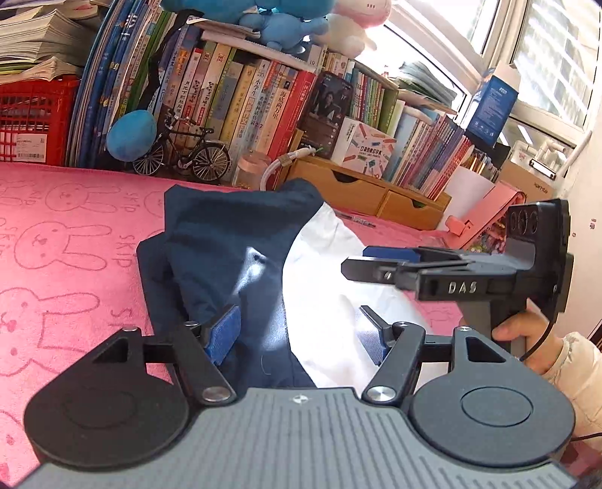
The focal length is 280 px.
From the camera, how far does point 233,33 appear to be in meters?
0.34

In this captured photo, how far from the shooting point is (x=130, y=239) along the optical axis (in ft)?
0.79

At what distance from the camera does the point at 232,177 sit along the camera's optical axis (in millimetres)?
469

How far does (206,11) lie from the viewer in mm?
299

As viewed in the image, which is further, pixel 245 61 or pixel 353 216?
pixel 353 216

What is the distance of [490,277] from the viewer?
0.493 feet

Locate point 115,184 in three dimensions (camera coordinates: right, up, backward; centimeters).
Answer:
(-25.0, 8.0, -31.5)

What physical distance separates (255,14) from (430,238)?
628mm

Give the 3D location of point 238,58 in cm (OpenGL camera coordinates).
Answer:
(-9.9, 30.0, -37.5)

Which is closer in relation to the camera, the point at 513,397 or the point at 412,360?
the point at 513,397

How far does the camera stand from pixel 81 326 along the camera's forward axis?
0.14 meters

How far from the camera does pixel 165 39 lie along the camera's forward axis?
0.947 ft

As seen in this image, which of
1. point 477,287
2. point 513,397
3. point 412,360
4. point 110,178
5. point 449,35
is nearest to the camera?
point 513,397

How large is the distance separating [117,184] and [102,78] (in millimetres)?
158

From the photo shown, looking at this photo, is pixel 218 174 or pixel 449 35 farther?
pixel 449 35

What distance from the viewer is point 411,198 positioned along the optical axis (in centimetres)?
63.7

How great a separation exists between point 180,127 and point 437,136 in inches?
23.35

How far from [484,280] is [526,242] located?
6.9cm

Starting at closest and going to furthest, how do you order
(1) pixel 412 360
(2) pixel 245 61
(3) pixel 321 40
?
(1) pixel 412 360 → (2) pixel 245 61 → (3) pixel 321 40

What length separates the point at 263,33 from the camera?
14.47 inches

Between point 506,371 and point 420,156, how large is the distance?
65.9 centimetres

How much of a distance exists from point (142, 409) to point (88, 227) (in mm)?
257

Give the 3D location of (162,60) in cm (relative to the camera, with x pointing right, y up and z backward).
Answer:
(-20.1, 26.8, -30.9)
